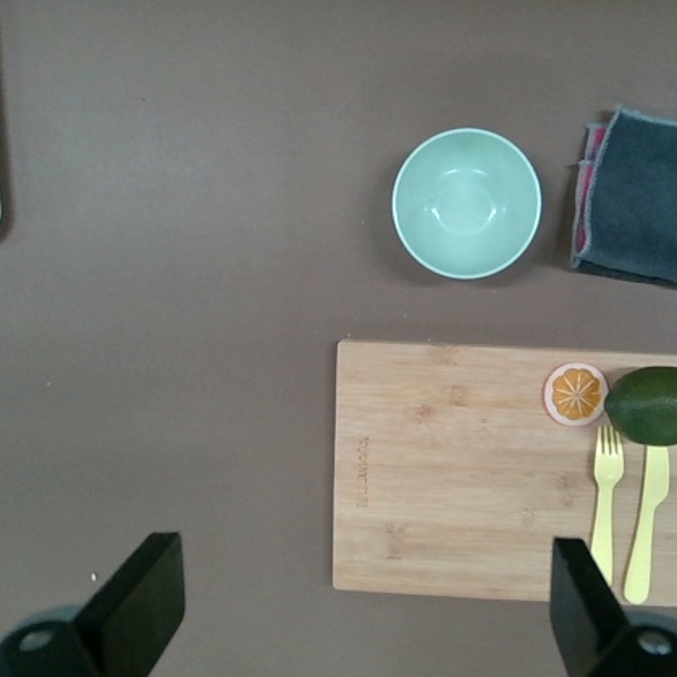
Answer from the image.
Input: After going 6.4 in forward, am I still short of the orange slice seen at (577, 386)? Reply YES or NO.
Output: YES
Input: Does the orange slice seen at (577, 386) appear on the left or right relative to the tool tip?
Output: right
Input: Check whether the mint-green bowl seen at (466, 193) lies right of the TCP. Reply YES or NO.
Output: YES
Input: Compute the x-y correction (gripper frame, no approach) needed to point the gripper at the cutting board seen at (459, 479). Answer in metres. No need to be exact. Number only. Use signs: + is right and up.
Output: [0.06, -0.13]
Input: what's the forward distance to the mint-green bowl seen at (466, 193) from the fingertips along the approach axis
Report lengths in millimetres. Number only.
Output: 399
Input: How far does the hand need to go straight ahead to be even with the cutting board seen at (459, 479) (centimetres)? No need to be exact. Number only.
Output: 40
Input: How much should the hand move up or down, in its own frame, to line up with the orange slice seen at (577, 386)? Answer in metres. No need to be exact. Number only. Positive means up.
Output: -0.04
